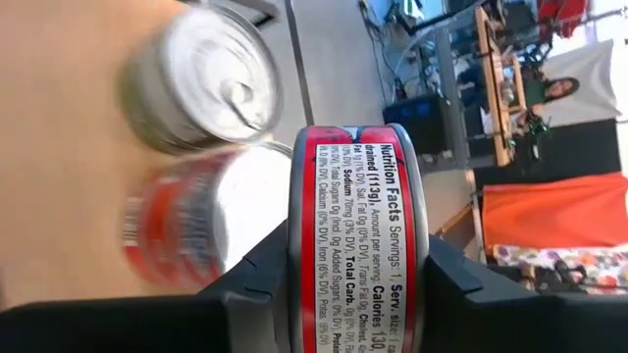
[request] How far from the camera would you say point (440, 146) is? Answer in m.
[reply] The image puts point (440, 146) at a depth of 2.53 m.
[request] How far from the camera would you say the red-labelled tin at (356, 244) is? Answer in m.
[reply] The image puts the red-labelled tin at (356, 244) at a depth of 0.07 m.
[request] How far from the camera would you say point (365, 40) is? Answer in m.
[reply] The image puts point (365, 40) at a depth of 2.59 m.
[request] How far from the camera would you say point (335, 217) is? Answer in m.
[reply] The image puts point (335, 217) at a depth of 0.08 m.
[request] How far from the camera would you say point (383, 30) is? Answer in m.
[reply] The image puts point (383, 30) at a depth of 2.90 m.
[request] How far from the camera would you say point (490, 56) is? Answer in m.
[reply] The image puts point (490, 56) at a depth of 2.43 m.
[request] Point (231, 183) vs point (372, 72): is the first one nearer the camera? Reply YES or NO.
[reply] YES
[request] distance point (372, 72) and point (440, 146)
Answer in m.
[reply] Point (440, 146) lies at a distance from point (372, 72) of about 0.82 m.
